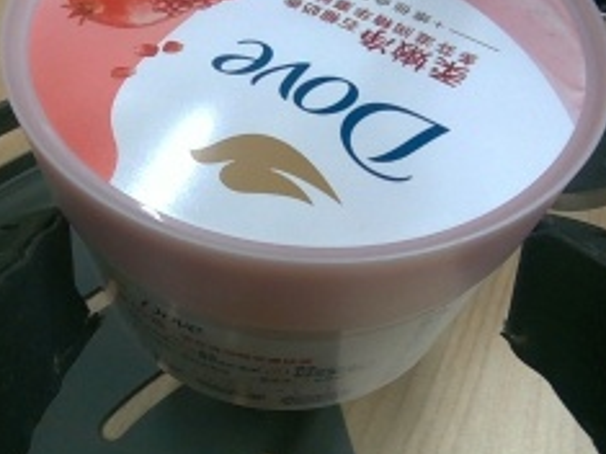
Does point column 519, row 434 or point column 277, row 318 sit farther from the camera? point column 519, row 434
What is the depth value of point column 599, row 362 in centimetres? 7.8 centimeters
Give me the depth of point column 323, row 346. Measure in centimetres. 7.6 centimeters
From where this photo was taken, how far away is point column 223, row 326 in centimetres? 7.2 centimeters
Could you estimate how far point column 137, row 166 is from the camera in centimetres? 6.3 centimeters
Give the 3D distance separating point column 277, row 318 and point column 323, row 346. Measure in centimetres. 1.1 centimeters
